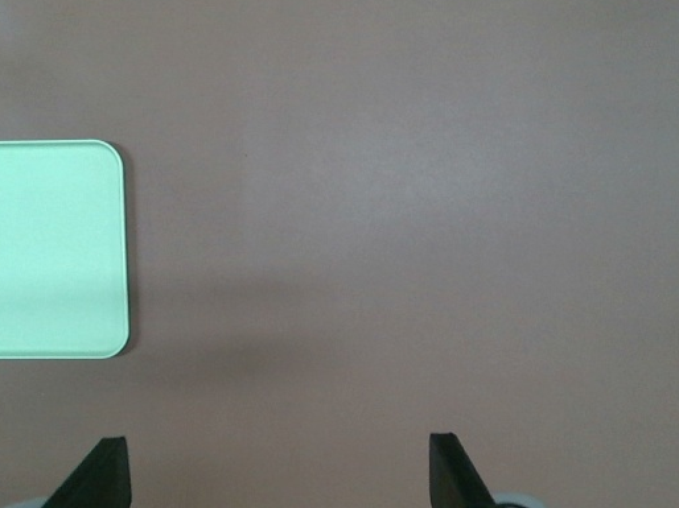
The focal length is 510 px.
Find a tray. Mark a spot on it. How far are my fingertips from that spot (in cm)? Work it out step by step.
Where the fingertips would meet: at (280, 442), depth ≈ 16.4 cm
Tray: at (7, 231), depth ≈ 62.0 cm
Forward = object depth - fingertip depth = 62.0 - 16.4 = 45.6 cm
Right of the fingertips ≈ -36.3 cm
Down from the fingertips ≈ -9.1 cm
Distance = √(forward² + right² + down²) = √(45.6² + (-36.3)² + (-9.1)²) = 59.0 cm
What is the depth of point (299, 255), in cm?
61.8
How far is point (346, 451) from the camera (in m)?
0.635
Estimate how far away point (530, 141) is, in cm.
60.1
